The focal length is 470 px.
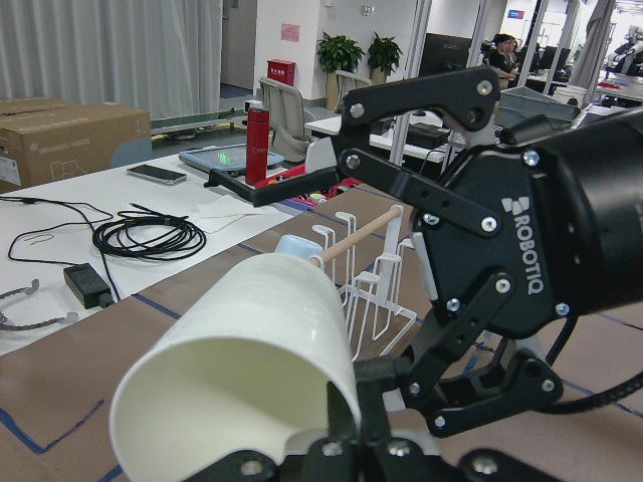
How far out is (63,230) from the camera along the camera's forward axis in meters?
1.03

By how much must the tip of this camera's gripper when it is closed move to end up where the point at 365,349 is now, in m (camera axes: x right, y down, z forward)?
(0.046, 0.094, 0.498)

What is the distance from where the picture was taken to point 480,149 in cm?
18.4

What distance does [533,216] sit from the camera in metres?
0.18

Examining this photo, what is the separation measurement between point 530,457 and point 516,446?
0.060 feet

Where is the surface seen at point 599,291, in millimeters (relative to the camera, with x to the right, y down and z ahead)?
(101, 18, 171)

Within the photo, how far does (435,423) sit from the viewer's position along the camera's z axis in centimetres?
20.5

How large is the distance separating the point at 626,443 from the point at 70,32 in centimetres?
395.2

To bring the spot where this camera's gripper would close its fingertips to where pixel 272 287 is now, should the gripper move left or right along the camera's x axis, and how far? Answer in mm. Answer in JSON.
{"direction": "left", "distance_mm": 31}

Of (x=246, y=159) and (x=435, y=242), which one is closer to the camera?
(x=435, y=242)

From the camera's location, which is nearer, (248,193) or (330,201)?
(330,201)

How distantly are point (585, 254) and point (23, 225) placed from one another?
3.764ft

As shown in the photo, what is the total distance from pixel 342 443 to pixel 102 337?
0.59 meters

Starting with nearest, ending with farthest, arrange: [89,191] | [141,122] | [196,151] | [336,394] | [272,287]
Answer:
[336,394] < [272,287] < [89,191] < [196,151] < [141,122]

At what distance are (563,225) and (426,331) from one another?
7.2cm

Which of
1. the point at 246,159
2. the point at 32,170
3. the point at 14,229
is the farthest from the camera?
the point at 32,170

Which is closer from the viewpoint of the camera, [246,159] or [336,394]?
[336,394]

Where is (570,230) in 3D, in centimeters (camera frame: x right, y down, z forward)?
(9.1, -0.5, 17.2)

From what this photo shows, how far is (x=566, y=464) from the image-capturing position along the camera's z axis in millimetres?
525

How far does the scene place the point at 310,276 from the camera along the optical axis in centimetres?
19.3

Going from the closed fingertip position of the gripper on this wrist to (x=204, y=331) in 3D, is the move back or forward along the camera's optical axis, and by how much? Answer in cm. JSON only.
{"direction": "back", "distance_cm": 2.4}

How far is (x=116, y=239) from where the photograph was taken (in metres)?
1.01

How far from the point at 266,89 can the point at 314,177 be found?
2554 millimetres

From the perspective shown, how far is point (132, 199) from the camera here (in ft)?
3.99

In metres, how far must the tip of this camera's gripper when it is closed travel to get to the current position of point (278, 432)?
0.04

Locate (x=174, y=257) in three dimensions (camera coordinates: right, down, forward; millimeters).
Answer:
(-313, 31, 976)

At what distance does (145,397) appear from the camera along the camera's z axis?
155 mm
